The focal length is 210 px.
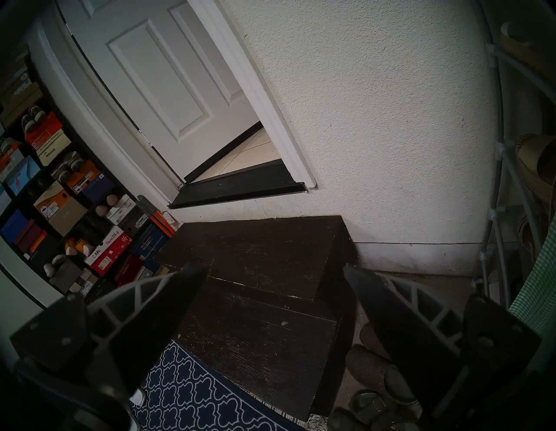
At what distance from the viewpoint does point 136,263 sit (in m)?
1.263

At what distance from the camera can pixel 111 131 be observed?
0.875 meters

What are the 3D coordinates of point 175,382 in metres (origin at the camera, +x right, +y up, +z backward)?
(-0.472, -0.783, -0.847)

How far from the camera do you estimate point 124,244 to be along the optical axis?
119.1 cm

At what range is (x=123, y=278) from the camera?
1.184 m

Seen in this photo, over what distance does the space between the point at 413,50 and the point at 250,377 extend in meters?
0.869

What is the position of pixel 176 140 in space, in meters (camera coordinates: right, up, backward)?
(-0.522, 0.387, -1.058)

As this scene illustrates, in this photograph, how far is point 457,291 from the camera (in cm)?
61.2

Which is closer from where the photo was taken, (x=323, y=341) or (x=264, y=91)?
(x=264, y=91)

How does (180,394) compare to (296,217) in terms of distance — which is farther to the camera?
(180,394)

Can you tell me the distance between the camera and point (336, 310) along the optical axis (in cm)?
58.2

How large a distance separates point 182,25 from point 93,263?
1364mm

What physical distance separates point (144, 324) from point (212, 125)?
1223 millimetres

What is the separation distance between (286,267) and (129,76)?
3.676 feet

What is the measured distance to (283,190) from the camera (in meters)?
0.645

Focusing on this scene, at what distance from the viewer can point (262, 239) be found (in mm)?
744

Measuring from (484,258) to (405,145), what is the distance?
396 mm

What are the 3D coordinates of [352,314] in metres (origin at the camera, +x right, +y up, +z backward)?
(0.261, -0.344, -0.696)

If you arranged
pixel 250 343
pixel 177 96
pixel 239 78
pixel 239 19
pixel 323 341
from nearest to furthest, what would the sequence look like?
pixel 239 19 → pixel 239 78 → pixel 323 341 → pixel 250 343 → pixel 177 96

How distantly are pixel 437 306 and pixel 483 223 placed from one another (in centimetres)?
59.3

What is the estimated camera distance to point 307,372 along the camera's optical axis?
20.65 inches

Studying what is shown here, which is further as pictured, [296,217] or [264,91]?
[296,217]

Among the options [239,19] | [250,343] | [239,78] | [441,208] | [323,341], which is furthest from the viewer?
[250,343]
